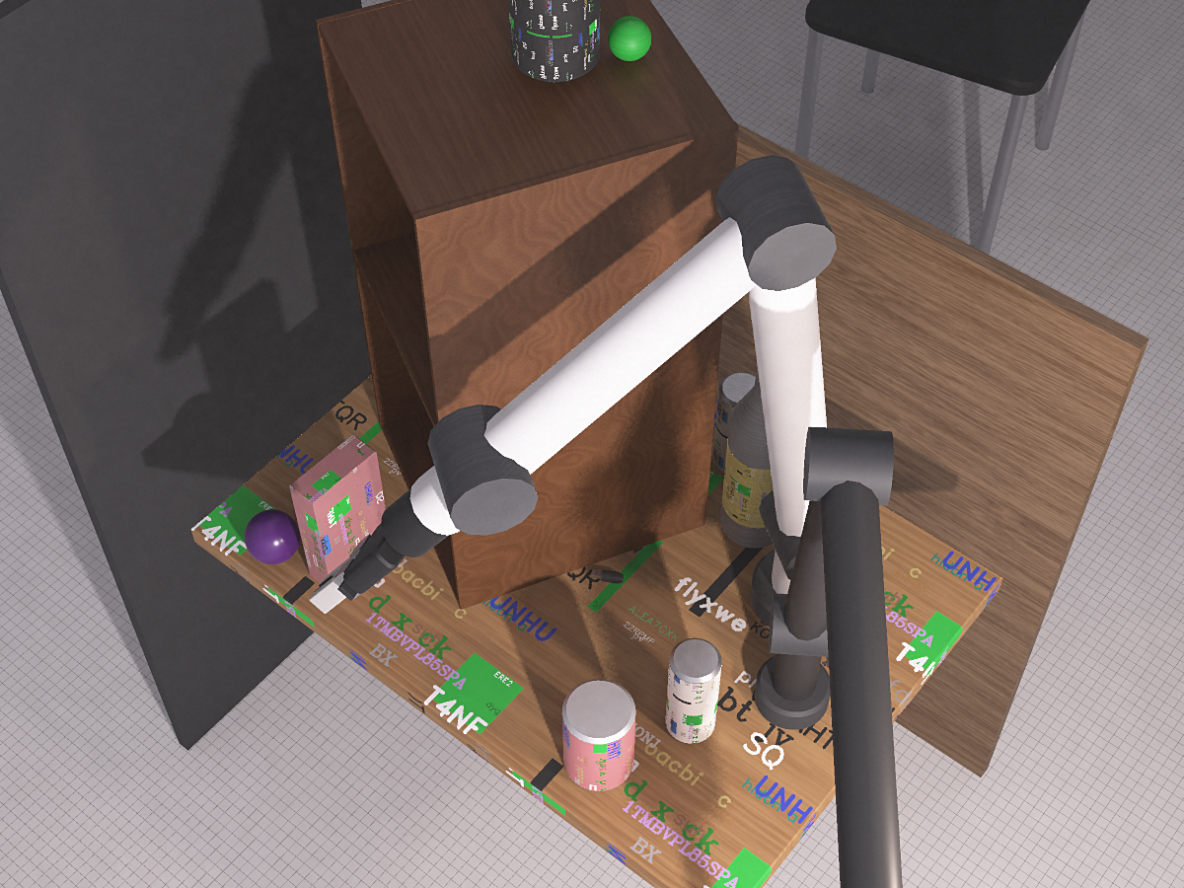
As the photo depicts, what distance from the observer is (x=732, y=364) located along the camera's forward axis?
7.848 feet

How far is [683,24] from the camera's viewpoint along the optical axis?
12.379 ft

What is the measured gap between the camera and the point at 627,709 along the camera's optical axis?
5.719 feet

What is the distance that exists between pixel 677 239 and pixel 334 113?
0.372 metres

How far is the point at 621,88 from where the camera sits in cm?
157.1

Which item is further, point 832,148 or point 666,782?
point 832,148

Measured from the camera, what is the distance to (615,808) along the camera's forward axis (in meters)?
1.797

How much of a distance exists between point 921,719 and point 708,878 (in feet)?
3.260

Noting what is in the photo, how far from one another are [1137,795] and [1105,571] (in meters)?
0.409

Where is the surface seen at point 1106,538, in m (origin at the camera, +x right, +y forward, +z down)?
(0.868, 2.933, 0.159)

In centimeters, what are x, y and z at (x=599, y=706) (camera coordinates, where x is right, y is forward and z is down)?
(0.7, 174.5, 26.4)

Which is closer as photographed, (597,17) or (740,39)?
(597,17)

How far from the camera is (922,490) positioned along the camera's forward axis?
90.25 inches

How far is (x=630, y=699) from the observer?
175.3 centimetres

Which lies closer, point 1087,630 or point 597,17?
point 597,17

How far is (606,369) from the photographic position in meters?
1.459

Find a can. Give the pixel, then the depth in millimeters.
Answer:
(599, 734), 1726 millimeters

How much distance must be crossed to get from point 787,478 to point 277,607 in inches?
47.18

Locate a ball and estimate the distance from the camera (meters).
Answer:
[272, 537], 1.940 meters
